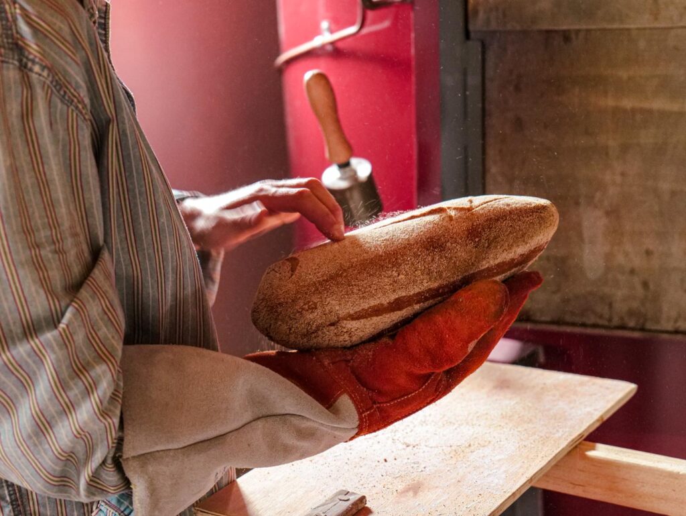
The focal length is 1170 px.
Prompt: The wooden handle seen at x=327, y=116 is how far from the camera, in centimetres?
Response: 134.5 cm

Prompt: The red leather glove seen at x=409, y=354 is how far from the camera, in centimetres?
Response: 107.6 cm

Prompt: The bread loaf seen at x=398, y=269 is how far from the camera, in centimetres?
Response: 109.8 cm

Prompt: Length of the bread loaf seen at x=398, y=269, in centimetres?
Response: 30.5 cm

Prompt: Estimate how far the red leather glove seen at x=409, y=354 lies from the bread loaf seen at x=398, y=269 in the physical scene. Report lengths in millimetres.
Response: 82 mm

